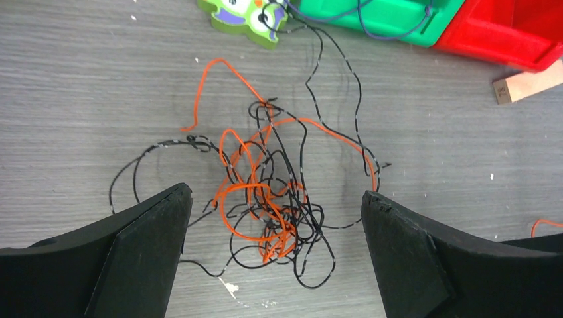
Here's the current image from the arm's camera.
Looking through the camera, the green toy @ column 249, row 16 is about 8.7 in away.
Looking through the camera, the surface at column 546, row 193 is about 12.1 in away.
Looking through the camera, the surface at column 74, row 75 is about 8.3 in away.
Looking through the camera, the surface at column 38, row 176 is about 8.1 in away.
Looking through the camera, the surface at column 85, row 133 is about 8.4 in away.
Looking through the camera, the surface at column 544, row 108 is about 12.0 in away.
